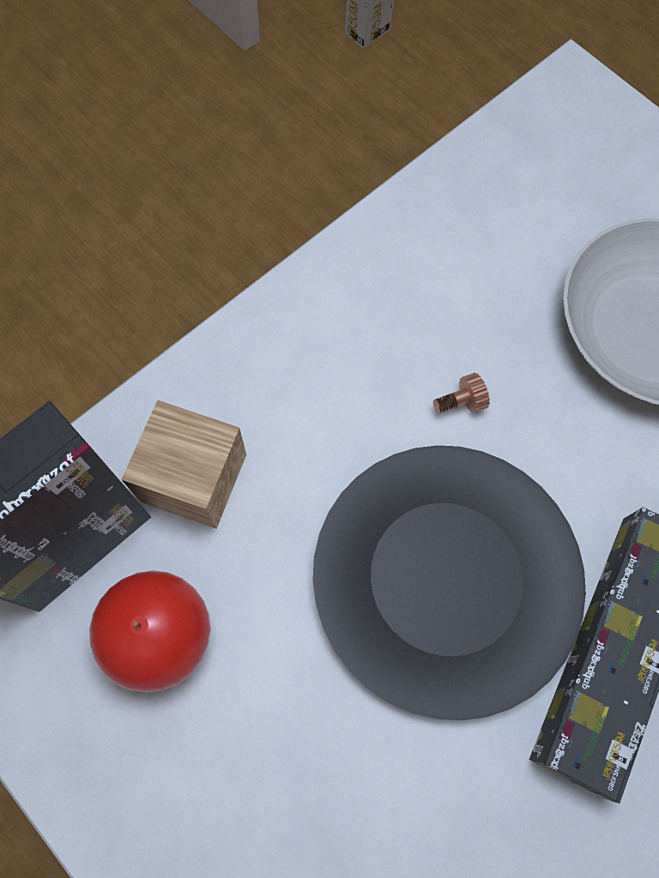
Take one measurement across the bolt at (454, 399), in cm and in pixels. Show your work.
Actual span ≈ 4.1 cm
Endpoints: (434, 407), (486, 388)
Apparent span = √((486 - 434)² + (407 - 388)²) = 55 px
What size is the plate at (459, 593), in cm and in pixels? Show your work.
Actual span ≈ 19.0 cm
Endpoints: (350, 484), (549, 682)
Apparent span = √((549 - 350)² + (682 - 484)²) = 281 px
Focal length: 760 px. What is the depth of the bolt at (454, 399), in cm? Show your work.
Distance from the camera = focal length · actual span / apparent span = 760 · 4.1 / 55 = 56.7 cm
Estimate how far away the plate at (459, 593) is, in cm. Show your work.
Distance from the camera = focal length · actual span / apparent span = 760 · 19.0 / 281 = 51.4 cm
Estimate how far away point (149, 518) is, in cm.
55.2
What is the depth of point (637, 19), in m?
1.761
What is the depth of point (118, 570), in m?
0.540
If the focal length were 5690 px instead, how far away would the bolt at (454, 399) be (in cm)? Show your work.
Distance from the camera = focal length · actual span / apparent span = 5690 · 4.1 / 55 = 424.2 cm
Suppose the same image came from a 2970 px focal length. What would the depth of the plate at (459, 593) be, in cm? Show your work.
Distance from the camera = focal length · actual span / apparent span = 2970 · 19.0 / 281 = 200.8 cm
